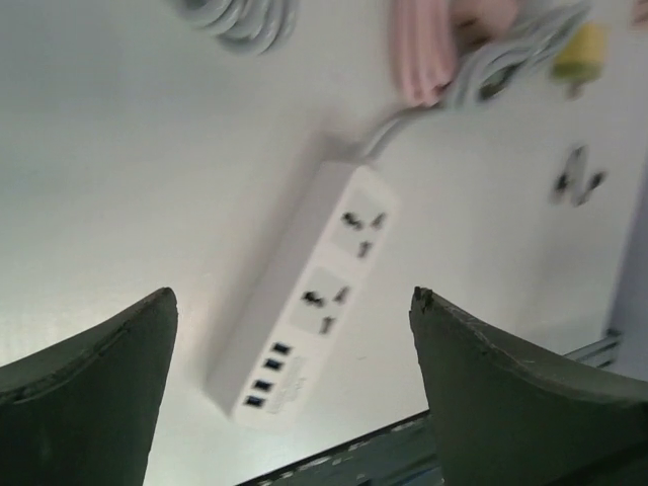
Pixel (621, 178) farther than pixel (501, 443) by, in millimeters? A rough figure will do. Leave out the unit.
489
Tell me if pixel (338, 172) is nearer to the camera than 500 millimetres.
Yes
Give the 3D distance separating pixel (501, 443) and pixel (621, 178). Use millimeters. A rough figure will do. Leave out the unit.
610
How far is pixel (215, 22) located from pixel (110, 240), in millimeters? A rough figure will do. Leave out the unit.
106
Could you check if pixel (298, 260) is closer to the camera than 410 millimetres?
Yes
From this vantage point, how far off is pixel (110, 240), in millimeters? A rough figure will do. Leave out the unit.
194
